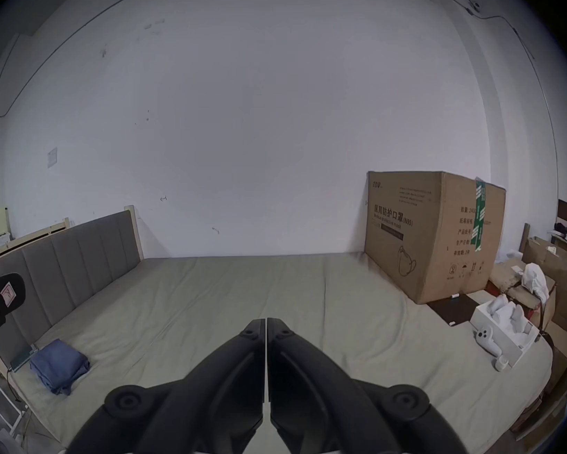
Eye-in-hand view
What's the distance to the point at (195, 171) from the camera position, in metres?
1.060 m.

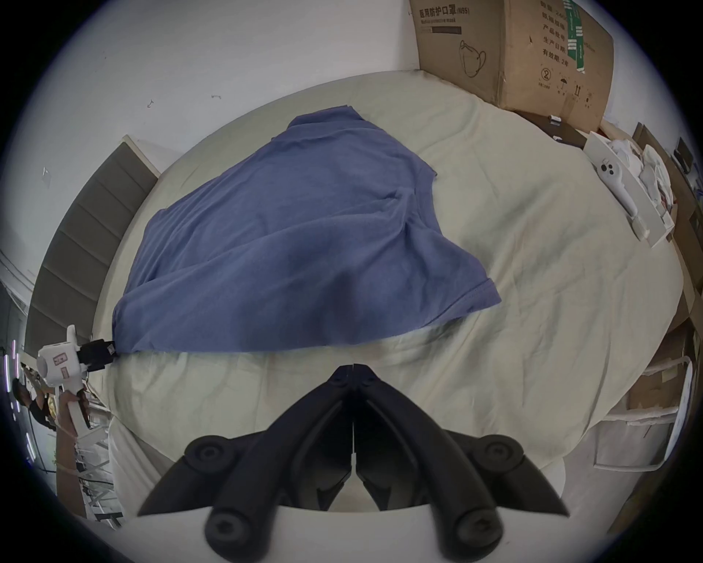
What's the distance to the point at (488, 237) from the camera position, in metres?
0.169 m.

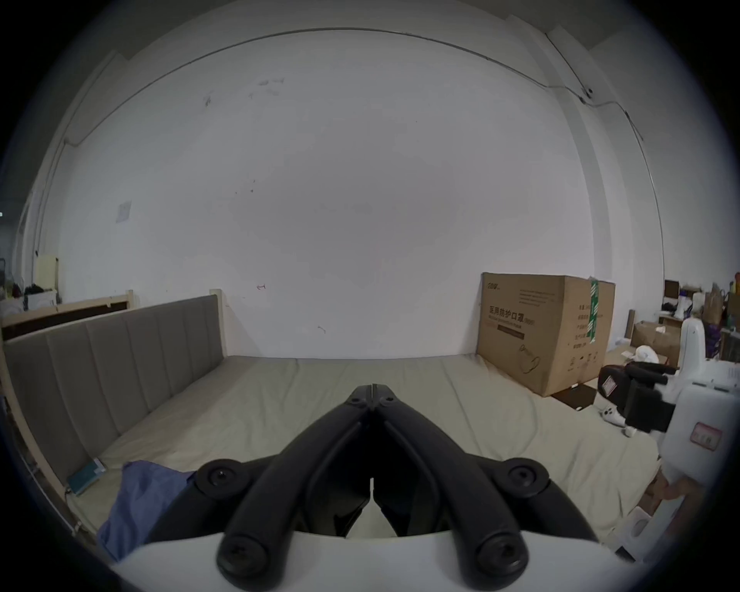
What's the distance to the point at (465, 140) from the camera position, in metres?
1.094 m.

